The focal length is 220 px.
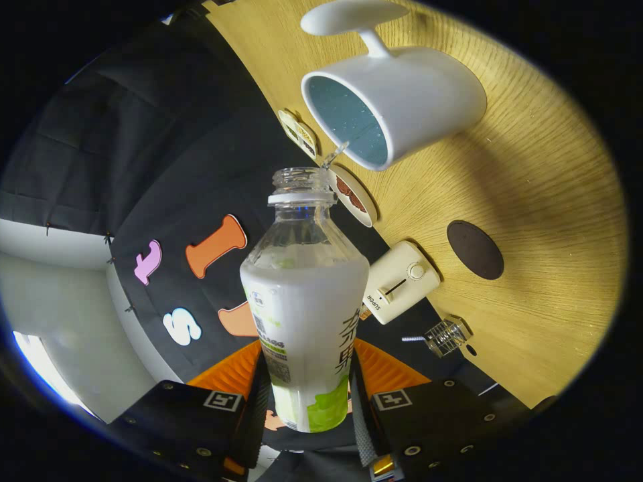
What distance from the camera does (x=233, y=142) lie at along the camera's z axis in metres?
0.824

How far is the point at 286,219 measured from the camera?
0.094m

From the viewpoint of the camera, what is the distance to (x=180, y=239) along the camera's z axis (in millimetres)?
820

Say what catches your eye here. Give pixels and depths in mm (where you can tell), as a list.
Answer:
- table (545, 187)
- bottle (304, 294): 78 mm

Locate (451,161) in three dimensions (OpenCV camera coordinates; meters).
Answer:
(0.119, -0.084, 0.163)

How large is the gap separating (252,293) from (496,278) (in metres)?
0.261

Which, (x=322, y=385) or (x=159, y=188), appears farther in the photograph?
(x=159, y=188)

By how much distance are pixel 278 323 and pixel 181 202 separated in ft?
3.297

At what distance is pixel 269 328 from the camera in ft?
0.283

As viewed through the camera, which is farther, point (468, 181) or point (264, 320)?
point (468, 181)

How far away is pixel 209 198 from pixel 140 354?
1.530 m

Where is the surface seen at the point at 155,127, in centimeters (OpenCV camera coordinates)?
(-76.9, -63.7, 67.2)

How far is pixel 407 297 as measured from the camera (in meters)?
0.350

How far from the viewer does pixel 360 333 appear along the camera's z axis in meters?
0.636

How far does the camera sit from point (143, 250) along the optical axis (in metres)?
0.876

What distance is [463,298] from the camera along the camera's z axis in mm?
323

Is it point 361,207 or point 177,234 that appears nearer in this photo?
point 361,207

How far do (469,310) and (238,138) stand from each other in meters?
1.046
